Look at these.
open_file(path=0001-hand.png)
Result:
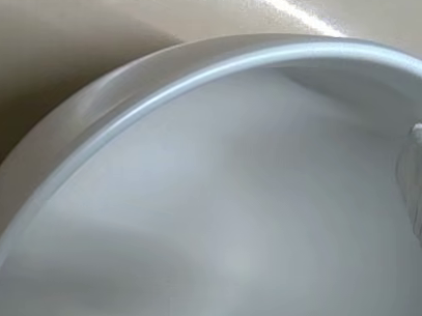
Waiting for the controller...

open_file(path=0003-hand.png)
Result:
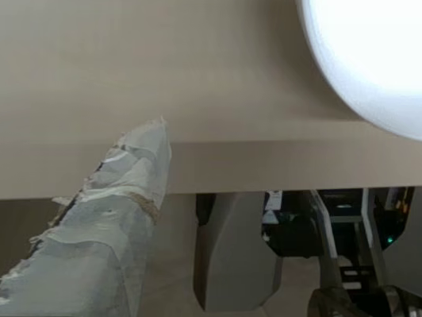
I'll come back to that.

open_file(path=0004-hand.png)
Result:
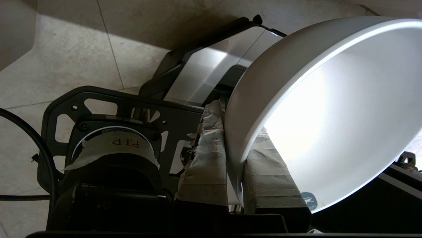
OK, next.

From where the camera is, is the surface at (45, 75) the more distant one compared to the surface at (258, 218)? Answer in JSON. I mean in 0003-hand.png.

{"result": false}

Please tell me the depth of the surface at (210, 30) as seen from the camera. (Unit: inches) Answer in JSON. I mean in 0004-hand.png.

{"result_in": 25.7}

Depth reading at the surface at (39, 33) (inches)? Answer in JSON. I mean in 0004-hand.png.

{"result_in": 20.7}

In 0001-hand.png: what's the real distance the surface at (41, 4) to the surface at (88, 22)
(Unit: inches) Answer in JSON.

{"result_in": 0.4}

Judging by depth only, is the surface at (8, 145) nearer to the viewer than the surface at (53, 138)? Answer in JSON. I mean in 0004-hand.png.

{"result": false}

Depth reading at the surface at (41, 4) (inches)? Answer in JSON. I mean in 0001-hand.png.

{"result_in": 5.1}

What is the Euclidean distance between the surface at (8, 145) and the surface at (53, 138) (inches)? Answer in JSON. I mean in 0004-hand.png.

{"result_in": 24.8}

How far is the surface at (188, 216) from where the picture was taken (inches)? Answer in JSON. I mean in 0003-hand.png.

{"result_in": 51.3}

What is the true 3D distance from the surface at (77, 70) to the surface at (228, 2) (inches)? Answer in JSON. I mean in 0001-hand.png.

{"result_in": 1.4}

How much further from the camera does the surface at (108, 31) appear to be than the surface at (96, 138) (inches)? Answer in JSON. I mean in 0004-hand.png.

{"result_in": 14.1}

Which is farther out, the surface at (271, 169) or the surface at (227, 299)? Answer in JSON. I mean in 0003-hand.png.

{"result": "surface at (227, 299)"}

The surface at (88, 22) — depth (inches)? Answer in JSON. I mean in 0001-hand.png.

{"result_in": 5.3}

